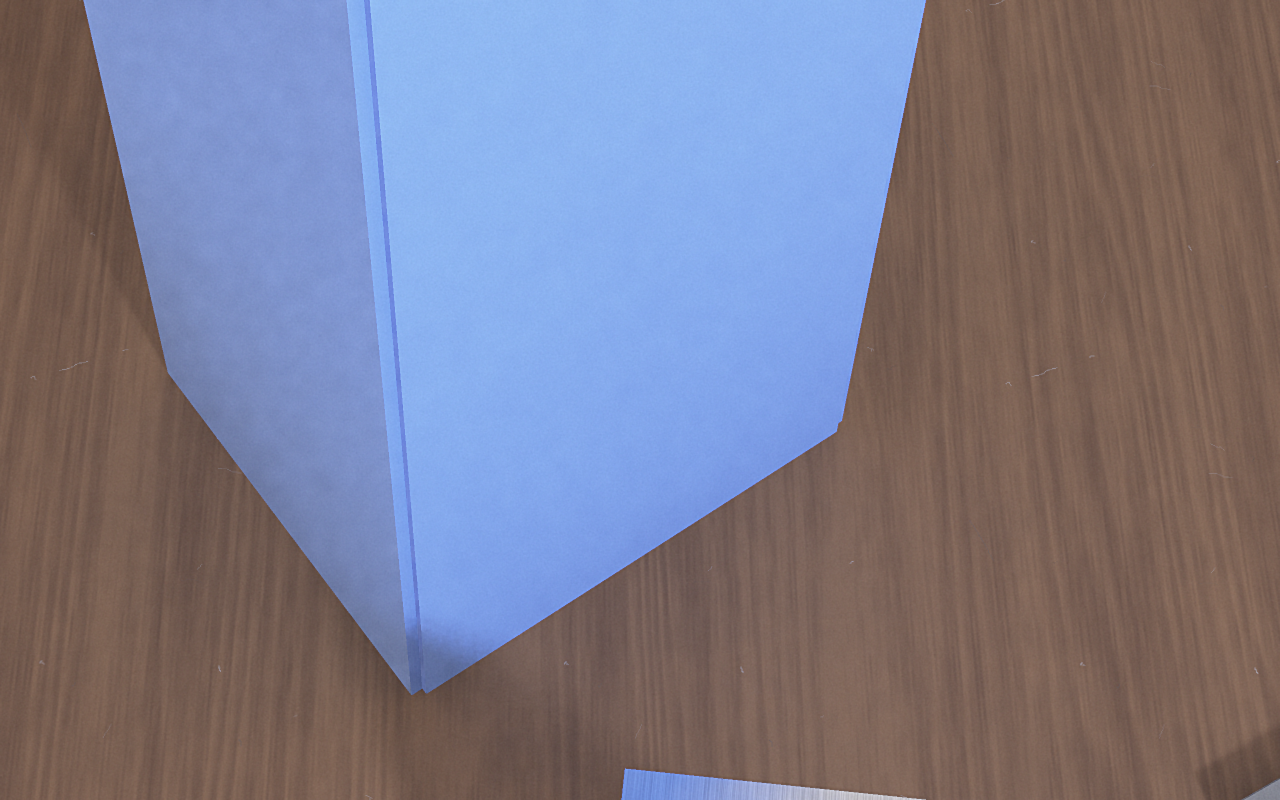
<question>What's the distance from my viewpoint to the spot at column 411, row 658? Tell me briefly.</question>
<answer>119 centimeters from the camera.</answer>
<question>Estimate how far from the lens the spot at column 380, row 582 is. Tell me briefly.</question>
<answer>Roughly 115 centimeters.</answer>
<question>What's the camera depth reading for the spot at column 594, row 486? Tell me briefly.</question>
<answer>116 centimeters, roughly.</answer>
<question>What's nearer the camera in this picture, the spot at column 74, row 31 or the spot at column 799, row 381? Tell me briefly.</question>
<answer>The spot at column 799, row 381, it seems.</answer>
<question>what depth is the spot at column 903, row 331 at
Tell me briefly.</question>
<answer>It's 134 centimeters away.</answer>
<question>How far off is the spot at column 378, row 633 from whoever took this picture? Tell me briefly.</question>
<answer>121 centimeters, roughly.</answer>
